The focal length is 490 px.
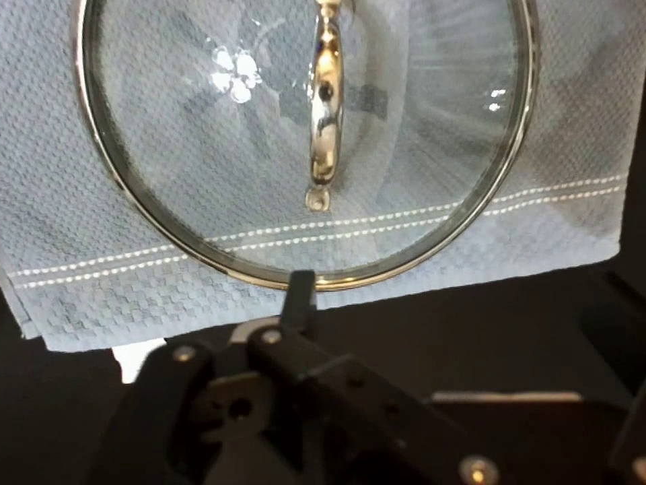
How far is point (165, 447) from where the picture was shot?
0.276 ft

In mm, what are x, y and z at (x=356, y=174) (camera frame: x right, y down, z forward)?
(21, -43, 311)

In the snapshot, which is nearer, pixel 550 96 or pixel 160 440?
pixel 160 440

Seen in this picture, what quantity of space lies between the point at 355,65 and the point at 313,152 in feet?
0.246

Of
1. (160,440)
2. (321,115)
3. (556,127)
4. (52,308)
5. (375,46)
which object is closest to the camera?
(160,440)

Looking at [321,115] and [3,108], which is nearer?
[321,115]

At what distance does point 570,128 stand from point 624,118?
0.122ft

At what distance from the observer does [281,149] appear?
30.2 centimetres

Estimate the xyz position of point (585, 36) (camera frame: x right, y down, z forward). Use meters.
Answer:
(0.156, -0.123, 0.283)

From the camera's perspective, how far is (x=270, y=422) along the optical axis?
11.8 centimetres

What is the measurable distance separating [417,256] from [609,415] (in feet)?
0.807

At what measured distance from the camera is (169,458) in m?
0.082

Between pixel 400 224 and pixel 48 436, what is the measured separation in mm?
312

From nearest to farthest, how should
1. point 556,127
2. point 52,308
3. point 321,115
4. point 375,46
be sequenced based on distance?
point 321,115 < point 375,46 < point 556,127 < point 52,308

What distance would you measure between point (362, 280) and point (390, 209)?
5.2 centimetres

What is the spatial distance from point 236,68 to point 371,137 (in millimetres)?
87

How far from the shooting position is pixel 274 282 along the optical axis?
0.330 meters

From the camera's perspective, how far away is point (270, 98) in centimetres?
28.8

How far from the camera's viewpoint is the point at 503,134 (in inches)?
12.04

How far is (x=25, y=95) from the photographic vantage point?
0.281m

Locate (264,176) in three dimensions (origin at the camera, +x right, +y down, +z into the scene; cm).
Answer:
(-3.6, -4.1, 30.8)

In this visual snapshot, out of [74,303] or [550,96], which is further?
[74,303]

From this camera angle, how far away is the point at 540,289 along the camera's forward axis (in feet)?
1.192
